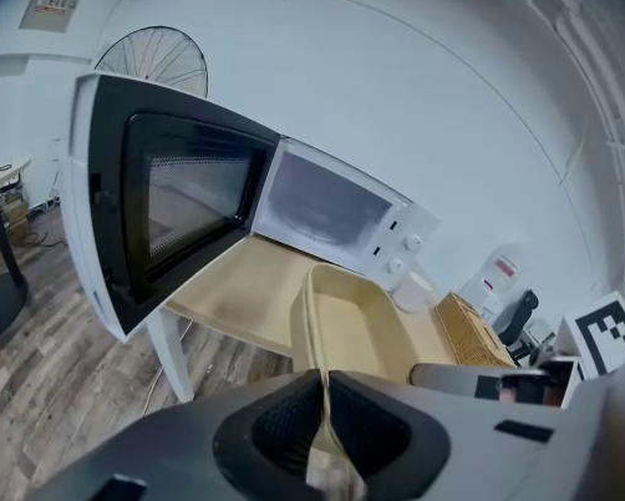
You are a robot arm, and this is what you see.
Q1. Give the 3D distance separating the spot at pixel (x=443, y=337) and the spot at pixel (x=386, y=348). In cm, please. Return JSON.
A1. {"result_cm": 46.5}

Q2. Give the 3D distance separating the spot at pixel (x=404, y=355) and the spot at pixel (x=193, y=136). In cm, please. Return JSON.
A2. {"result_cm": 31.3}

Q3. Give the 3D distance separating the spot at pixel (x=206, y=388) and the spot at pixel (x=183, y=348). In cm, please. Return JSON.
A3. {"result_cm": 24.8}

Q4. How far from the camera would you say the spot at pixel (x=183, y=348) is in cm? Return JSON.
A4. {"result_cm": 80.6}

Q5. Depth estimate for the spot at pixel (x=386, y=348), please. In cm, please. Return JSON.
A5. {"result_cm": 16.6}

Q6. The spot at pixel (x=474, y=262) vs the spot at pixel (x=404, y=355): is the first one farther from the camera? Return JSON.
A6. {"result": true}

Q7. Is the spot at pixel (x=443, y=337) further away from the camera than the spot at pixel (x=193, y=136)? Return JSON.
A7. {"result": true}

